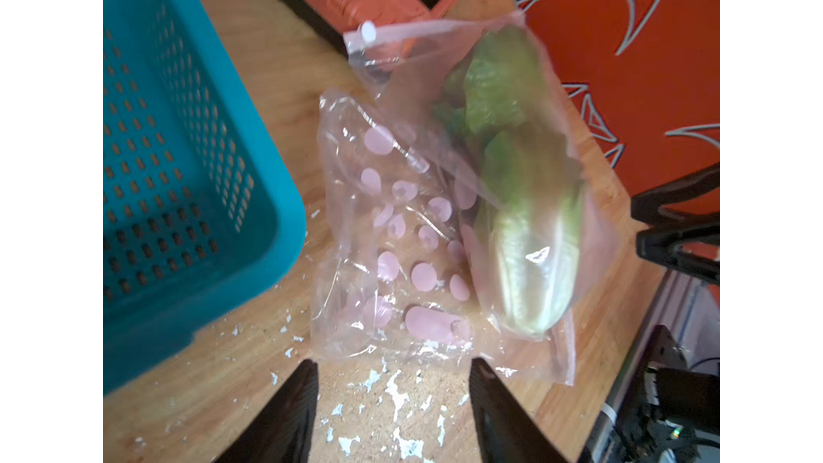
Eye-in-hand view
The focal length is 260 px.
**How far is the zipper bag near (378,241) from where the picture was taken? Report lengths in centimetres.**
25.4 centimeters

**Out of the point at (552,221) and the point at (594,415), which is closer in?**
the point at (552,221)

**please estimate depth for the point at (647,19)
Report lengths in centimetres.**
45.2 centimeters

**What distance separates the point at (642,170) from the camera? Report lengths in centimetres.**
54.8 centimeters

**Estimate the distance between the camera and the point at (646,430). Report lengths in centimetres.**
35.8 centimeters

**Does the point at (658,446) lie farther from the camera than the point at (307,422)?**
yep

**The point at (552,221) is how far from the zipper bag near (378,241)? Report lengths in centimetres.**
15.7 centimeters

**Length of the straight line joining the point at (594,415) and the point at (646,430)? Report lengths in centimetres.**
8.4 centimeters

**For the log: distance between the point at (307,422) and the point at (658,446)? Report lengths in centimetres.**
48.6 centimeters

